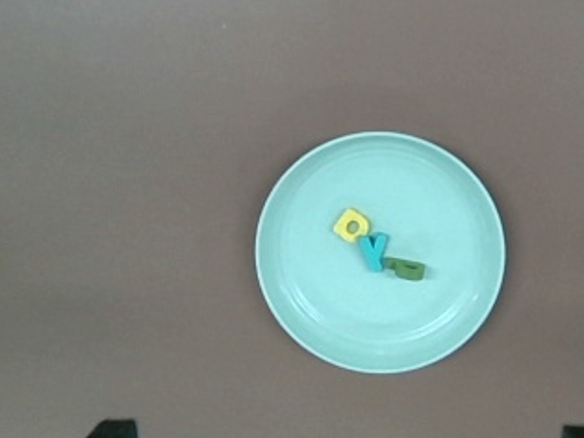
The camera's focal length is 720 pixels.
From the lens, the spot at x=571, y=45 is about 0.53 meters away.
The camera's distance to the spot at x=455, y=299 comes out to 0.58 meters.
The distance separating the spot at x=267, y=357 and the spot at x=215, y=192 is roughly 0.15 meters.
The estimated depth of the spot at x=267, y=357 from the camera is 0.64 meters.
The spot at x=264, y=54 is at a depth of 0.58 meters.
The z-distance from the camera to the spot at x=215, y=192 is 0.61 meters.
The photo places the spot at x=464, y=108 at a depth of 0.56 meters.
